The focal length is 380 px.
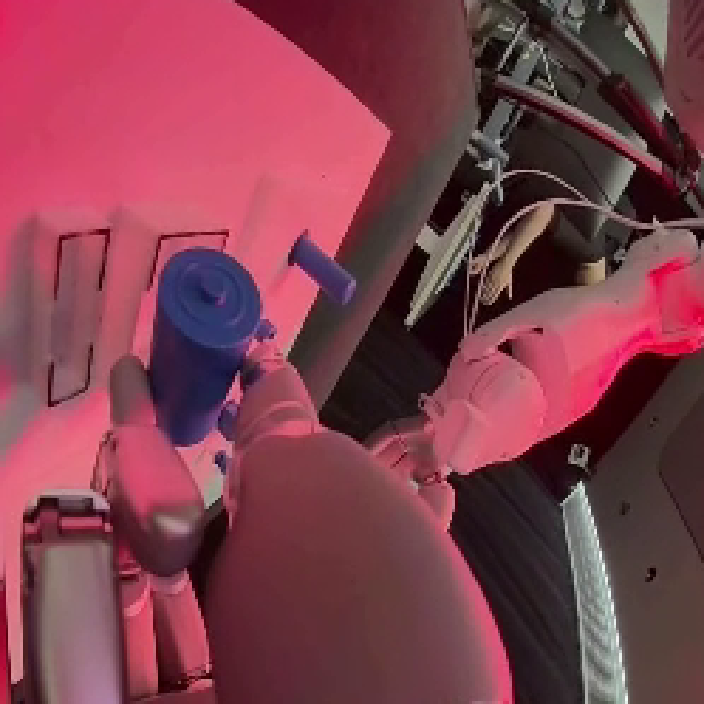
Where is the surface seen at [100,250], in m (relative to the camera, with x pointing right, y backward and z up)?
(-0.072, -0.097, 0.028)

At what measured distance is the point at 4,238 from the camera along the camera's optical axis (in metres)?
0.074

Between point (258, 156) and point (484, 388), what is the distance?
28.1 centimetres

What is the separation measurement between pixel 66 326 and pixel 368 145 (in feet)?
0.811

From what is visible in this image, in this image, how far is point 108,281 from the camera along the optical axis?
0.106m

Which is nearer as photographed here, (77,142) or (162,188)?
(77,142)

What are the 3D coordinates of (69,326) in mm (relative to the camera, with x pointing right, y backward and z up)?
(-87, -98, 11)

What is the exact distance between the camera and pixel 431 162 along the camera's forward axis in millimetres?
505

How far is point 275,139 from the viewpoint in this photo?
0.177 meters

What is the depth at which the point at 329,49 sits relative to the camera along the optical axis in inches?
7.14

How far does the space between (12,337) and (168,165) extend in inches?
2.86

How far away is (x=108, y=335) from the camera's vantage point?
0.116 m

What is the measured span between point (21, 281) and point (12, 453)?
2.48 inches

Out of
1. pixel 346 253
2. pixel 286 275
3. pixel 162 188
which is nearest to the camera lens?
pixel 162 188

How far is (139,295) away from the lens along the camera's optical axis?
0.388ft

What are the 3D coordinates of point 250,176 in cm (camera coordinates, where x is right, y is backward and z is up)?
(-4.3, -17.2, 6.7)

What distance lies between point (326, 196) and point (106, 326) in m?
0.180

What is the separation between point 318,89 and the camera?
0.189m

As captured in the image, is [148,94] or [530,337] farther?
[530,337]

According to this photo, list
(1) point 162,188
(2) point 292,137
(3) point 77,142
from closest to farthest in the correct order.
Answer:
1. (3) point 77,142
2. (1) point 162,188
3. (2) point 292,137

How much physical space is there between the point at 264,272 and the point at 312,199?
52 millimetres

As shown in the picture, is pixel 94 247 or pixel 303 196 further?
pixel 303 196

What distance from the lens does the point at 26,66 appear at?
6.2cm
